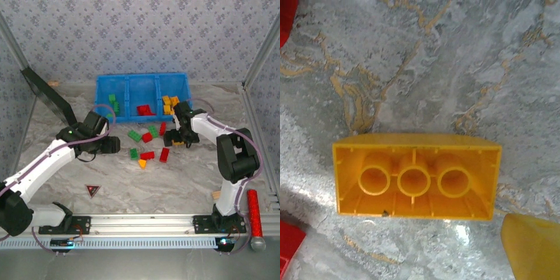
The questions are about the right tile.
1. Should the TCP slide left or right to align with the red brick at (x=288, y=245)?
Left
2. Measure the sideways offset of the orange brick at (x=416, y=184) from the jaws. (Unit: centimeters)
Right by 1.1 centimeters
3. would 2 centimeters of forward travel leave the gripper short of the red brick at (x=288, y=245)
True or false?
False
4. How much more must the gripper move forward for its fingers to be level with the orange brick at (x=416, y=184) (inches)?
Around 0.4 inches
